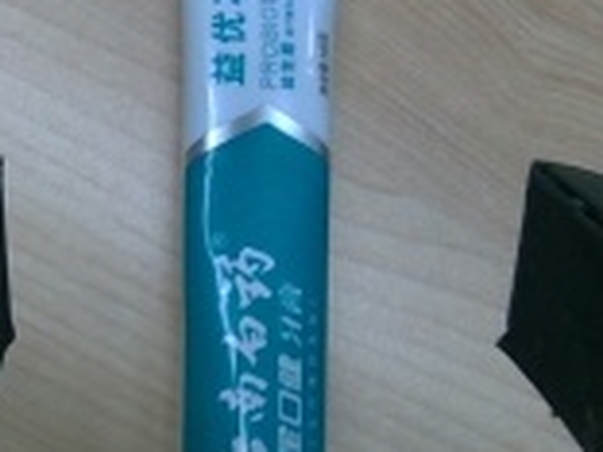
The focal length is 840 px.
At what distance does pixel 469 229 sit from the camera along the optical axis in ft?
0.72

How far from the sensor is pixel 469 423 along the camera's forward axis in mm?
214

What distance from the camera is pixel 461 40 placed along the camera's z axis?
225 millimetres

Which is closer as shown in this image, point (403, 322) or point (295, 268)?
point (295, 268)

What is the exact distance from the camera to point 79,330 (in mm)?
195

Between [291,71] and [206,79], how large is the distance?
0.02 m

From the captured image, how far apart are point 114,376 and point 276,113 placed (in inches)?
2.84

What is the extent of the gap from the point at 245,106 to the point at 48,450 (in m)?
0.09

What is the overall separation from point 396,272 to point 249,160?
0.05m

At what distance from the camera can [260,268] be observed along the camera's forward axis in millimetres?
183

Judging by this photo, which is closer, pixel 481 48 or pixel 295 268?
pixel 295 268

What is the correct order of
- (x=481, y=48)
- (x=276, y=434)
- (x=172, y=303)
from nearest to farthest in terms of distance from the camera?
(x=276, y=434), (x=172, y=303), (x=481, y=48)

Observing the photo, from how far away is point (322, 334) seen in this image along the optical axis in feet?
0.62

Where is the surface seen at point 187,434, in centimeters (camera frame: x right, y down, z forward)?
(-2.5, 4.4, 18.2)

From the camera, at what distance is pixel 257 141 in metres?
0.19

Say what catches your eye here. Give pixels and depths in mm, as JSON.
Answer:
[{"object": "tube", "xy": [260, 280], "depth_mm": 183}]

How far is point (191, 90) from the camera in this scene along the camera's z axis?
7.61 inches

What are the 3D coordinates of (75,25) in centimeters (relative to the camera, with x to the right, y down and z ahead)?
(-5.7, -5.0, 20.3)
